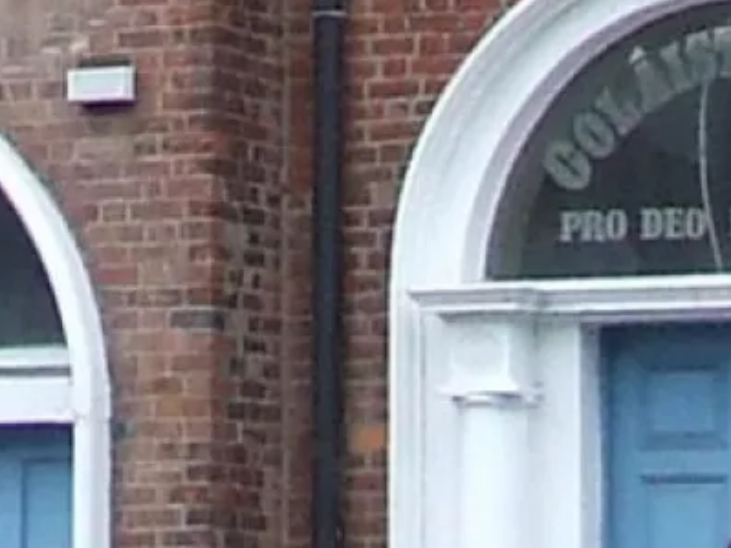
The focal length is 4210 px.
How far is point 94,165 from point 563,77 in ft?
5.68

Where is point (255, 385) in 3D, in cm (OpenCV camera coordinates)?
(-40, 41, 1528)

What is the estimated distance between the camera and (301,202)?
15.5 metres

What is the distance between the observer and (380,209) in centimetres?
1545

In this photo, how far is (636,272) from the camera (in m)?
15.1

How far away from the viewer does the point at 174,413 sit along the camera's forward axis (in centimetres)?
1505

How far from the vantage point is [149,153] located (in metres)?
15.2

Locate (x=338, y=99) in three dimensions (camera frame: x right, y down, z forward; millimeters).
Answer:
(-101, -641, 15515)

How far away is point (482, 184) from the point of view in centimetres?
1524

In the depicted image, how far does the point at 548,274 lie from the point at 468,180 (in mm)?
447

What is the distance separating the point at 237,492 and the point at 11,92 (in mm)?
1710

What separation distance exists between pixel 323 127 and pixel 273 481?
132 cm

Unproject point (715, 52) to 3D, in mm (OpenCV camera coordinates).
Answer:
(1244, -788, 15033)

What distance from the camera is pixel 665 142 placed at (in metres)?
15.1

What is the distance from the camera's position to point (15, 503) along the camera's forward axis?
51.2ft

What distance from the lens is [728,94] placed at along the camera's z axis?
1500cm

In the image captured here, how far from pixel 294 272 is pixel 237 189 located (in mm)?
444

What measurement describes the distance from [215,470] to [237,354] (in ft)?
1.48
